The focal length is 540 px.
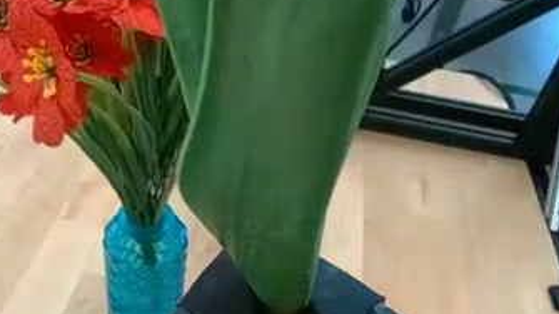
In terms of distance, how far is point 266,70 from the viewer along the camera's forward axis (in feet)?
0.239

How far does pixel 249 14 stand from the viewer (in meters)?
0.071

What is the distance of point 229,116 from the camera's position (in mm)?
77

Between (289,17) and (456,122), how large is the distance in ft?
2.225

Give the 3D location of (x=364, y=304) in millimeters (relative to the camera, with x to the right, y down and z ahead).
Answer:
(11, 20, 76)

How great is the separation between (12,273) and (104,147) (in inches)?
9.10

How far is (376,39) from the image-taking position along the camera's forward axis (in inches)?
2.77

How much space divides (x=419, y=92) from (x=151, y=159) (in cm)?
53.2

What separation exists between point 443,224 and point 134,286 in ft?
1.157

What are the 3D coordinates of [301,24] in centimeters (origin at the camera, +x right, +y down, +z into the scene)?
(0.2, -1.7, 6.9)

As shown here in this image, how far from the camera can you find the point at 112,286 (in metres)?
0.350

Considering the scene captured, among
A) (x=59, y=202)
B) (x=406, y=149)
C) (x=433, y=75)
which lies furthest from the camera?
(x=433, y=75)

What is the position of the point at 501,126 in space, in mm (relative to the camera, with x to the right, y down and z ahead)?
(271, -37, 712)

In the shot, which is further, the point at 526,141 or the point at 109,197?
the point at 526,141

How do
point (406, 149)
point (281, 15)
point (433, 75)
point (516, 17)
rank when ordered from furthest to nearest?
point (433, 75) > point (406, 149) > point (516, 17) > point (281, 15)

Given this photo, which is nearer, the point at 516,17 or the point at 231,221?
the point at 231,221

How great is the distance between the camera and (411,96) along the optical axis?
718mm

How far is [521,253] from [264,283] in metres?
0.544

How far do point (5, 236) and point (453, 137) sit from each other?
516 mm

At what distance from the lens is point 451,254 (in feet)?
1.799

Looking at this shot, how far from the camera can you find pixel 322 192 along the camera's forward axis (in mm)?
79

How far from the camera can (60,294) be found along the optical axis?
1.373 ft

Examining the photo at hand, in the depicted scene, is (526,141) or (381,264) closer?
(381,264)
